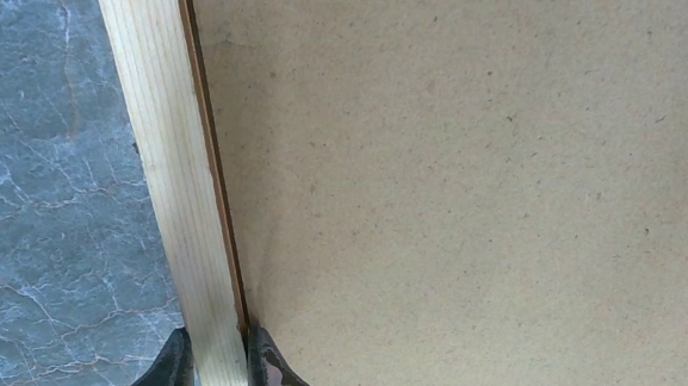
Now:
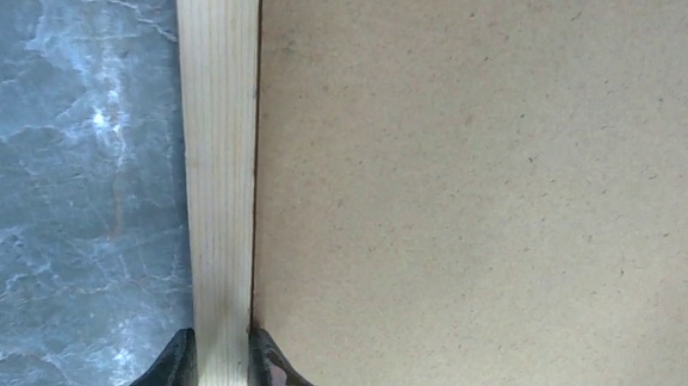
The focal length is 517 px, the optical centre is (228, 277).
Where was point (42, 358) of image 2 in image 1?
[18, 290]
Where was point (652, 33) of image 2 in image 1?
out of view
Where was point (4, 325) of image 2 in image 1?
out of view
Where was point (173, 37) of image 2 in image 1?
out of view
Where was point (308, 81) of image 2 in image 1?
out of view
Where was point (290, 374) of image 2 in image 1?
on the gripper
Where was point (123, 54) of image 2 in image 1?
out of view
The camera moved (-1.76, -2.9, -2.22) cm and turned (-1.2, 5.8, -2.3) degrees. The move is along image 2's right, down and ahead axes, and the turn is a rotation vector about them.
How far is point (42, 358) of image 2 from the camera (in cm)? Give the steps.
Same point in image 1: (18, 290)
Lens distortion: small
With the camera's turn undone = (18, 290) rotated by (1.2, -5.8, 2.3) degrees = (-46, 270)
Disparity in x = -46 - 42 = -88 px
Pixels from centre = -46 - 228 = -274 px
Depth = (focal length × move right - pixels from centre × move ahead) / disparity = (517 × (-1.76) - (-274) × (-2.22)) / (-88) = (-909.92 - 608.28) / (-88) = -1518.2 / (-88) = 17.3 cm
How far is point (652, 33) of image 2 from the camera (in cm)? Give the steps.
Same point in image 1: out of view, so can't triangulate
Estimated depth ≈ 11.4 cm
